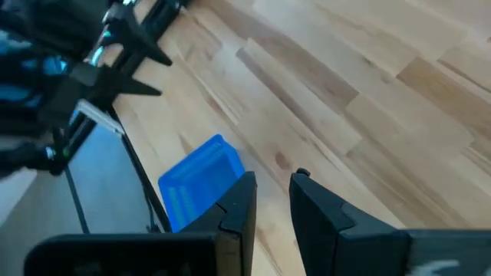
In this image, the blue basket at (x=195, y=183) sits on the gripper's left.
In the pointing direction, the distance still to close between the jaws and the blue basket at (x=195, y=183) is 312 millimetres.
